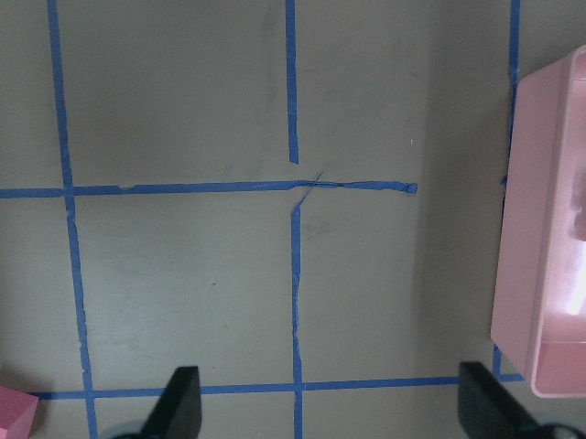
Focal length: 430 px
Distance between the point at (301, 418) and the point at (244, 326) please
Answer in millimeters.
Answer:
about 134 millimeters
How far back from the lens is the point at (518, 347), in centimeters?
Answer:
about 43.2 centimeters
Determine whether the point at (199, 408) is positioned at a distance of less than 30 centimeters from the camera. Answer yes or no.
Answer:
yes
